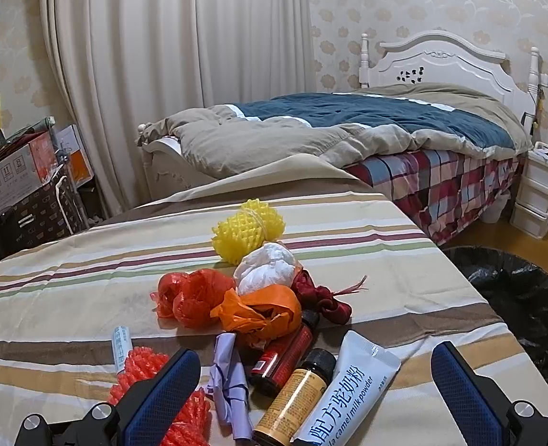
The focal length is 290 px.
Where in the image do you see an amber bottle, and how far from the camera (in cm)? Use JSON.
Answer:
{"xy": [294, 400], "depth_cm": 14.1}

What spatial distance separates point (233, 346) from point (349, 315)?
9.1 centimetres

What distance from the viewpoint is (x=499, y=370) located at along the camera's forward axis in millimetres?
144

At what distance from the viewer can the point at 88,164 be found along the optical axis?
1.546 meters

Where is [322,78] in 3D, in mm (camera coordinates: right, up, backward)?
(419, 1405, -2555)

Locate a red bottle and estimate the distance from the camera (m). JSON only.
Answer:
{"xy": [284, 352], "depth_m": 0.173}

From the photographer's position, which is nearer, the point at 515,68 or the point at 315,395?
the point at 315,395

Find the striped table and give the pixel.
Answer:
(48, 281)

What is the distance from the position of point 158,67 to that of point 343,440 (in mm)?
2146

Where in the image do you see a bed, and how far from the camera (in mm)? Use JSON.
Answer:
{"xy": [358, 137], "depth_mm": 591}

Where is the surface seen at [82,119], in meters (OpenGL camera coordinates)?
(-1.234, 0.698, -1.503)

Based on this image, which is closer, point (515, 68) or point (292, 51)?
point (515, 68)

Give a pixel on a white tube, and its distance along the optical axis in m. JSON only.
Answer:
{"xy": [349, 405], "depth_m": 0.128}

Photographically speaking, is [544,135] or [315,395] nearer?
[315,395]

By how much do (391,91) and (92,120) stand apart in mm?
2135

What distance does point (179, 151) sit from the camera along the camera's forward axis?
2.905 ft

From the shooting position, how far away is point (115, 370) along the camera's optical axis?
0.627 feet

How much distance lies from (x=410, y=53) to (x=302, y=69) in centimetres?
94.3

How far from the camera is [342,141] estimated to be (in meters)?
0.572

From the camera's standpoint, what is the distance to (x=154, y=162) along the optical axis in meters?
1.567

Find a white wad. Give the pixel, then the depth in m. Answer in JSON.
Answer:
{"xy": [267, 269], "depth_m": 0.219}

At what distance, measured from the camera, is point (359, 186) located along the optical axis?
0.441 metres

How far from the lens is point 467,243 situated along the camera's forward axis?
1.334m
